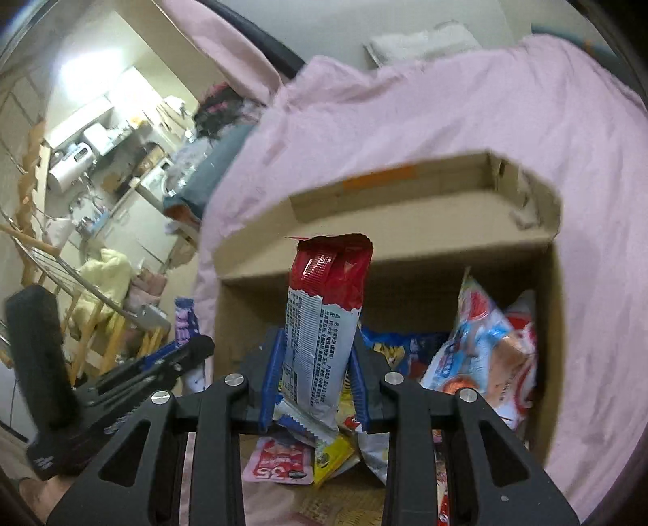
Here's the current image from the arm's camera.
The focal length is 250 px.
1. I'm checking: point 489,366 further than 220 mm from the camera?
no
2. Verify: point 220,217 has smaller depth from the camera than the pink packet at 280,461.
no
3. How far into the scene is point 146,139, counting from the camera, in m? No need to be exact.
2.17 m
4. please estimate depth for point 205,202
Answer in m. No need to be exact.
0.49 m
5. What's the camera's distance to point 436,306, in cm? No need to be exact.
21 cm
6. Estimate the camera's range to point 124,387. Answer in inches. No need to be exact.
4 in
